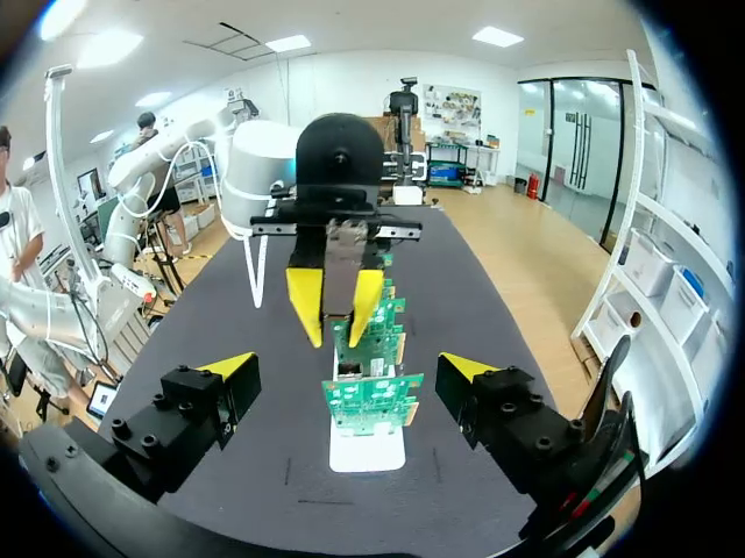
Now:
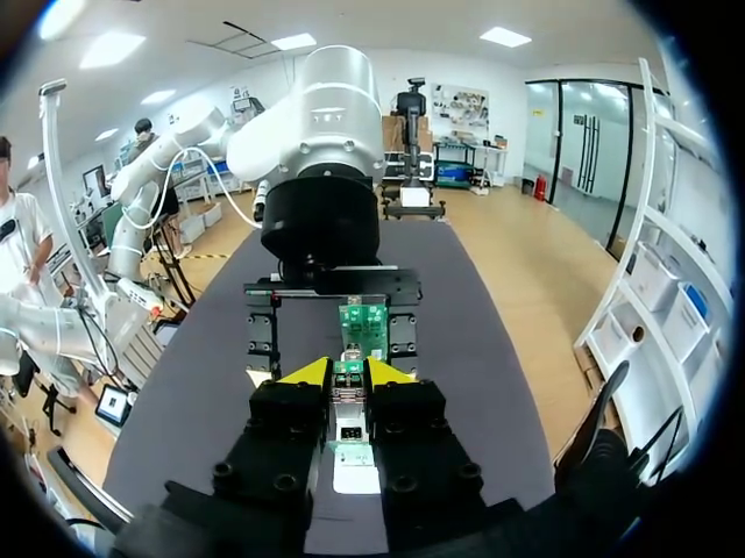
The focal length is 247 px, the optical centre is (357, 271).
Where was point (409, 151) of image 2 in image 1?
[401, 150]
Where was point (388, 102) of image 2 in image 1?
[381, 103]
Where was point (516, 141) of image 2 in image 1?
[508, 140]
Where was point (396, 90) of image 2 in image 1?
[389, 90]
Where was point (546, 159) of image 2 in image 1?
[538, 158]
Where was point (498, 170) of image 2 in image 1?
[491, 169]
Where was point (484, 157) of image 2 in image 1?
[477, 156]
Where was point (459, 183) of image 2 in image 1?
[451, 182]
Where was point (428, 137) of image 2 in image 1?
[421, 137]
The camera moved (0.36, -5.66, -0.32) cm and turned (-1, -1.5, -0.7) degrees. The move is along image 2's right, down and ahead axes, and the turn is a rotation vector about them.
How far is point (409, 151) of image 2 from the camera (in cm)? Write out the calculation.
Match in image 1: (401, 150)
Lens distortion: too large to triangulate
Depth ≈ 195.3 cm
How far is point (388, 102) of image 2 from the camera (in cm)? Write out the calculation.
Match in image 1: (381, 103)
Lens distortion: too large to triangulate
Depth ≈ 317.2 cm
